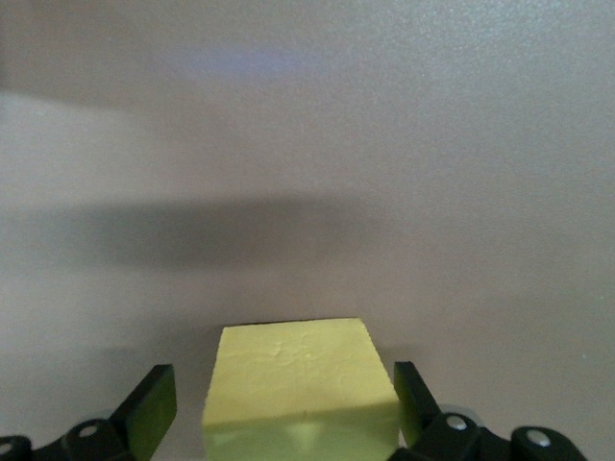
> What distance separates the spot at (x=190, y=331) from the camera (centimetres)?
About 18.2 centimeters from the camera.
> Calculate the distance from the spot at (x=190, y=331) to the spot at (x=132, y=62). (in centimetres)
roughly 12.2 centimeters
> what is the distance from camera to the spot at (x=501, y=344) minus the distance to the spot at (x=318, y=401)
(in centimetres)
Approximately 5.5 centimeters.
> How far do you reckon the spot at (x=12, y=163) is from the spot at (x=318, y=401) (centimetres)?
Best guess: 16.5 centimeters.
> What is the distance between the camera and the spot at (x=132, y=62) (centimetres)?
That's 14.7 centimeters.
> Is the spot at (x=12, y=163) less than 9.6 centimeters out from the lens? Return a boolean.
False
